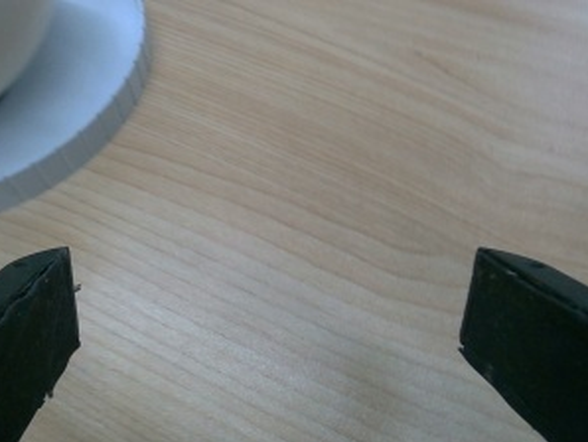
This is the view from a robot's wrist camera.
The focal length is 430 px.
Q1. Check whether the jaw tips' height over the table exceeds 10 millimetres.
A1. yes

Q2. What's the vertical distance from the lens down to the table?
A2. 135 millimetres

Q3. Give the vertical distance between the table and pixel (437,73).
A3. 0 millimetres

